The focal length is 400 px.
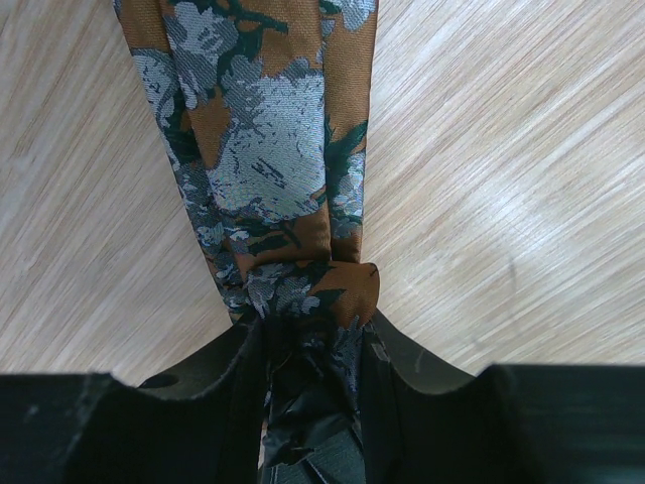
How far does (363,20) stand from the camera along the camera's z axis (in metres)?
0.085

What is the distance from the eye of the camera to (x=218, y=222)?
116mm

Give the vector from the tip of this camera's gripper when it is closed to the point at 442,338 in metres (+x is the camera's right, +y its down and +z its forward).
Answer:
(0.061, 0.027, 0.041)

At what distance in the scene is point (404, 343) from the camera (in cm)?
9.3

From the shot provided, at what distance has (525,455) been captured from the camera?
0.097ft

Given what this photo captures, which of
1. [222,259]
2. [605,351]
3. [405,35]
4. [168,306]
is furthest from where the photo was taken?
[605,351]

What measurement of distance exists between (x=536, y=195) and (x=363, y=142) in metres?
0.077

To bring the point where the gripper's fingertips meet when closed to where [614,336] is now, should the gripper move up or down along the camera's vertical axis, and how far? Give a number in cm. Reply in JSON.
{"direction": "down", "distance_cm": 3.2}

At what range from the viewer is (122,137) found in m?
0.105

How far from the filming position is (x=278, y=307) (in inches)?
4.45

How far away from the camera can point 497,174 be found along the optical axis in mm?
132

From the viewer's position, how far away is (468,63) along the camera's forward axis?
4.19 inches

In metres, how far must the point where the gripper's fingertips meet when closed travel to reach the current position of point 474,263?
0.066

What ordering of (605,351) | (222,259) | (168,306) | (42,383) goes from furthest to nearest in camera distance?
(605,351), (168,306), (222,259), (42,383)

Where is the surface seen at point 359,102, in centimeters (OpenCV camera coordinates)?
(0.9, -3.4, 9.5)

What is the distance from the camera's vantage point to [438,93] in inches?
4.36

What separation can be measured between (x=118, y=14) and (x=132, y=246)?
70 millimetres

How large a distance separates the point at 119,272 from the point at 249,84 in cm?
8.6

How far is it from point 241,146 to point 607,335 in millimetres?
221

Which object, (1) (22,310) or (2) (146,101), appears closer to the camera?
(2) (146,101)

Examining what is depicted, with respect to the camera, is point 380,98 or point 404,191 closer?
point 380,98

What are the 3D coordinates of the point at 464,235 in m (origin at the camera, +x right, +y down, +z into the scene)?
(0.053, -0.003, 0.148)

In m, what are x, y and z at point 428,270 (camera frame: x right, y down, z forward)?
(0.042, 0.011, 0.158)

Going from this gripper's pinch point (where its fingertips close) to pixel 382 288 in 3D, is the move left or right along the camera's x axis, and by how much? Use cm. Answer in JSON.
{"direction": "right", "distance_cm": 2.7}

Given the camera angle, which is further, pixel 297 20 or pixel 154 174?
pixel 154 174

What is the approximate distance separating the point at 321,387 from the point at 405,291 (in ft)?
0.207
